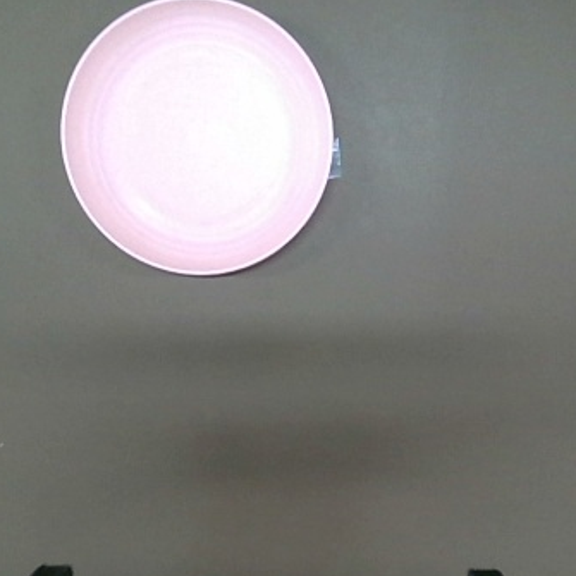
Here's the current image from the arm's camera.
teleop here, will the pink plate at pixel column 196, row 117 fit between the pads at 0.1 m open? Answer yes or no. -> No.
